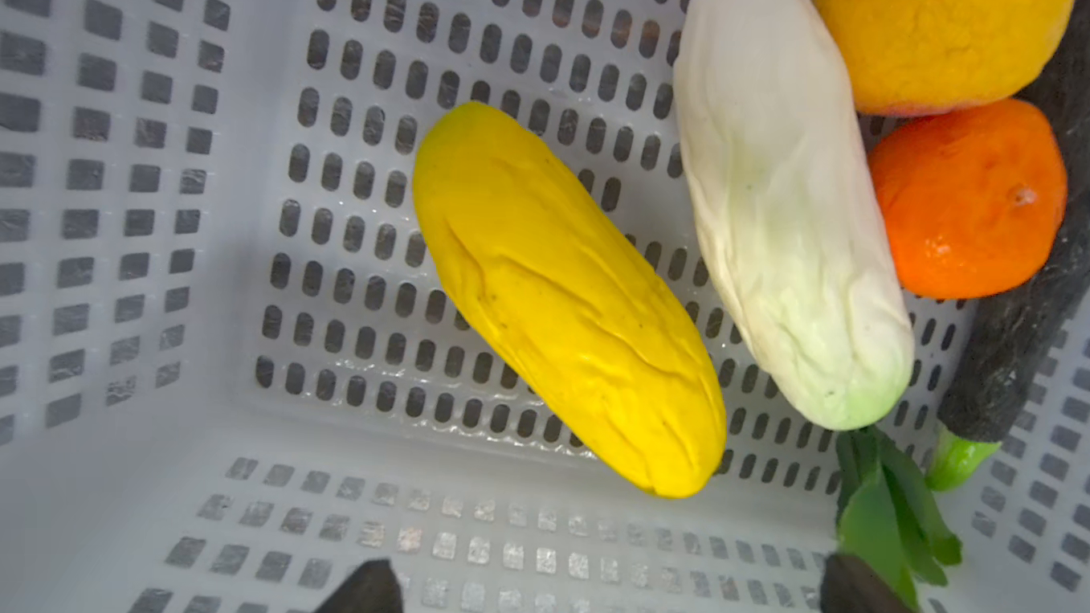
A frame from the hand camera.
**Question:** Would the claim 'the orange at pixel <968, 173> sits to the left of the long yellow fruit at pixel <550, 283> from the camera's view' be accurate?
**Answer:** no

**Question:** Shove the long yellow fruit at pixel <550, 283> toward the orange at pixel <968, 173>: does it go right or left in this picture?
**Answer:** right

